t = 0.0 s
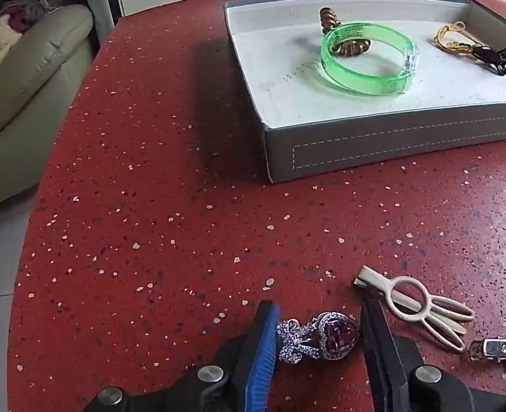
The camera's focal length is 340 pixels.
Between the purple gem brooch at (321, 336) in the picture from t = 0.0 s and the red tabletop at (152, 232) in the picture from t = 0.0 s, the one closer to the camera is the purple gem brooch.
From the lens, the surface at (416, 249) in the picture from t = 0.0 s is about 140 mm away.
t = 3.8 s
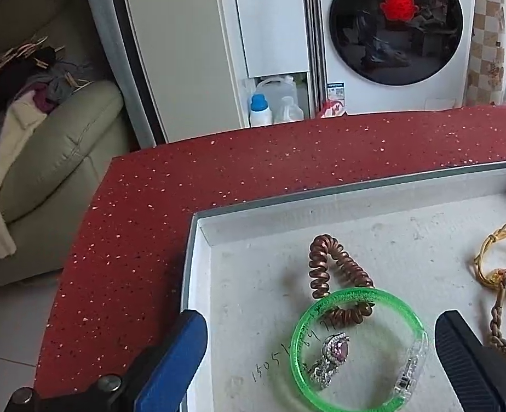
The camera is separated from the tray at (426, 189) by 234 mm.
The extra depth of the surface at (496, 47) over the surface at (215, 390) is 811 mm.
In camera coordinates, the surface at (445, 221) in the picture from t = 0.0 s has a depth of 147 mm.
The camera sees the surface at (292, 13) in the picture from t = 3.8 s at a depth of 1045 mm.
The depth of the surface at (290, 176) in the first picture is 170 mm.
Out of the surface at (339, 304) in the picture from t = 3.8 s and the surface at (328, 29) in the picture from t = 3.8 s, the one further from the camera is the surface at (328, 29) in the picture from t = 3.8 s.
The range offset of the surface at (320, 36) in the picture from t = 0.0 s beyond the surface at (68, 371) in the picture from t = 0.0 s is 149 mm.
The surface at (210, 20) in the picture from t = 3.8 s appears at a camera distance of 799 mm.
